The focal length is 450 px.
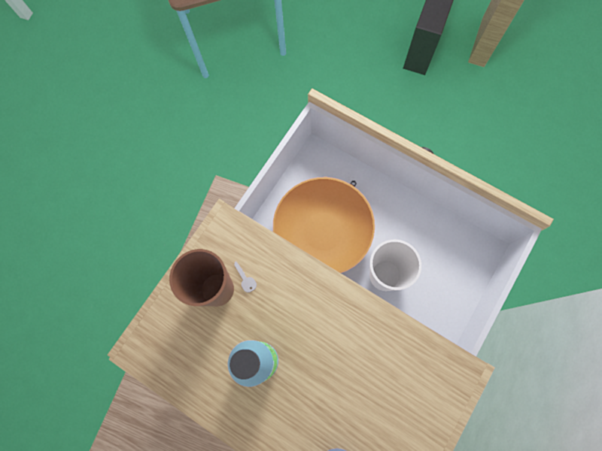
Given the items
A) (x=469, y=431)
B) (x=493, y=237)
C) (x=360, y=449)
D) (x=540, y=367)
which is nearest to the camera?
(x=360, y=449)

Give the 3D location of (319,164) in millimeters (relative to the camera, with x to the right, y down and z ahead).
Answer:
(32, -108, 796)

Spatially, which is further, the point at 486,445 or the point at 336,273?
the point at 486,445

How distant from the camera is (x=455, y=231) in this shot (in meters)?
0.76

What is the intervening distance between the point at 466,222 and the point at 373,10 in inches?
69.80

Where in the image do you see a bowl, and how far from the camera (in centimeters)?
(326,221), 76.4 centimeters

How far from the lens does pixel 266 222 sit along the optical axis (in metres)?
0.77

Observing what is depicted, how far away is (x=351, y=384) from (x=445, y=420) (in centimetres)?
12.4

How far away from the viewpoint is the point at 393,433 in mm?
566

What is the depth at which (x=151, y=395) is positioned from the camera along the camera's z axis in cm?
106.5

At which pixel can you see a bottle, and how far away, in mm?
(252,362), 461 mm

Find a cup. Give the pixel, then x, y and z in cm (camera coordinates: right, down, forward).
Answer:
[201,279], at (-13.3, 7.2, 60.6)

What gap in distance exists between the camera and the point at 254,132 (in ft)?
6.68

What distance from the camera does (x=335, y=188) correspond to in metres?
0.76

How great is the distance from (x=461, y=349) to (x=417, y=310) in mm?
138

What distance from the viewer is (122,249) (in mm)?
1908

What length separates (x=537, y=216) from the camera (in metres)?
0.65

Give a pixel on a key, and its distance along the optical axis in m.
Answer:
(246, 281), 0.619 m

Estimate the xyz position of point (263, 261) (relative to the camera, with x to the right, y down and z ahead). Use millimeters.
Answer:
(-52, 51, 629)

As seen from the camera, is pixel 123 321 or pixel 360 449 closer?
pixel 360 449

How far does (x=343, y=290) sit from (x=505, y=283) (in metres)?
0.24
